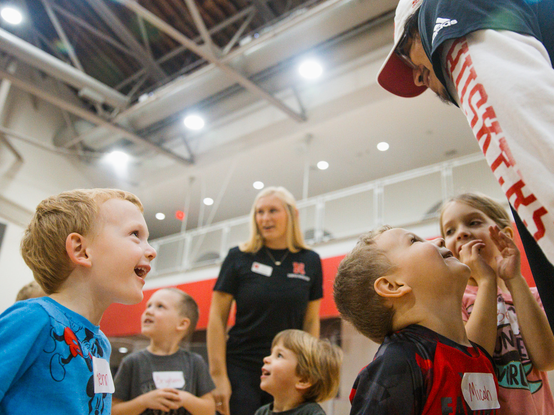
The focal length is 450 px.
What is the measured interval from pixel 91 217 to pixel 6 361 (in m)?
0.43

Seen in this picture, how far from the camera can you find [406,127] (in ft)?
28.1

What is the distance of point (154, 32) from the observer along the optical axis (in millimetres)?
9747

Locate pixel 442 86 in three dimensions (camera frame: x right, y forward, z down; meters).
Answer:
(0.38, 1.02, -0.28)

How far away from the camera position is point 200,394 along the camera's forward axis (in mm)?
2479

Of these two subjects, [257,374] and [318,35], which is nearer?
[257,374]

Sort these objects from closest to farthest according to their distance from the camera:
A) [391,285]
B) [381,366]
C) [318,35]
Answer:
[381,366] → [391,285] → [318,35]

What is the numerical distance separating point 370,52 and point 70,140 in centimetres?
783

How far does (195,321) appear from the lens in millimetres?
2899

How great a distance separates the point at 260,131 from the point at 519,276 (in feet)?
27.5

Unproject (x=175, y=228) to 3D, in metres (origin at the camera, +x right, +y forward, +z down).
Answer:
(-2.85, 13.18, 0.60)

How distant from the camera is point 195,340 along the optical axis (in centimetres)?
1094

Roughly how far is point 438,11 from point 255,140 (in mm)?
8763

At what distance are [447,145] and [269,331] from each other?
792cm

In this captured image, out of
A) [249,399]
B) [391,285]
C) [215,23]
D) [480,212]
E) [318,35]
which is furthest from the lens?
[215,23]

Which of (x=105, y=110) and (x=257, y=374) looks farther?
(x=105, y=110)

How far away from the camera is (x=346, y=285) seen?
133 cm

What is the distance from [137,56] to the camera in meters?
9.64

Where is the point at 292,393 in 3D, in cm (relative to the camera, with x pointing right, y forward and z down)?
(7, 202, 83)

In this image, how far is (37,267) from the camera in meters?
1.23

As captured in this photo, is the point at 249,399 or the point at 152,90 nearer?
the point at 249,399

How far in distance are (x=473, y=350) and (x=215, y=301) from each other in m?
1.54

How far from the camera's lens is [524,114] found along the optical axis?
62 centimetres
